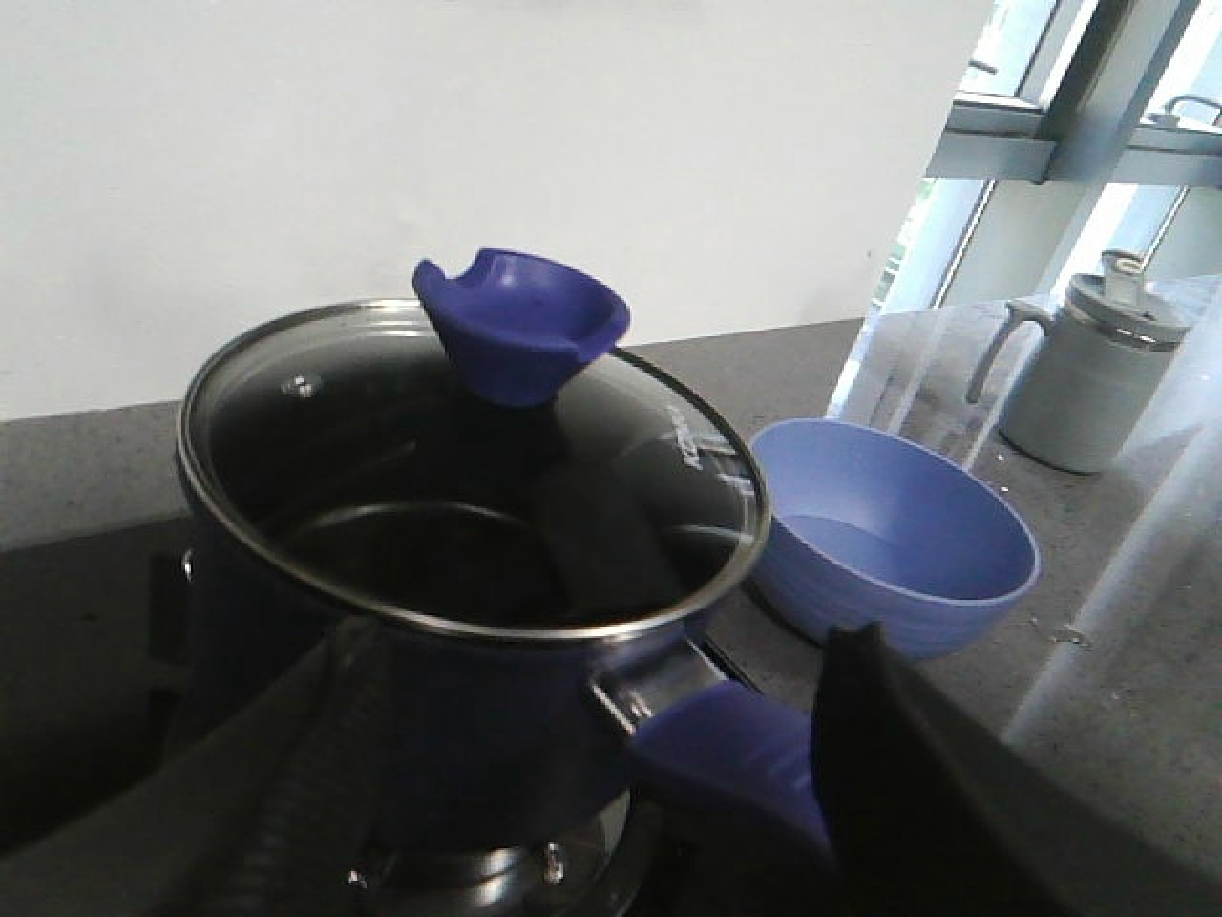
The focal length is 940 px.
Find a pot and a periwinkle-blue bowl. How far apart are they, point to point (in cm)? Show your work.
Pot: at (541, 554), depth ≈ 25.2 cm
Periwinkle-blue bowl: at (888, 535), depth ≈ 52.6 cm
Offset across the image ≈ 17.6 cm
Depth offset = 52.6 − 25.2 = 27.4 cm
Total distance = √(offset across the image² + depth offset²) = √(17.6² + 27.4²) = 32.6 cm
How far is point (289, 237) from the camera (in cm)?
49.0
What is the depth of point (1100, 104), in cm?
156.0
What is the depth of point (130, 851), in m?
0.07
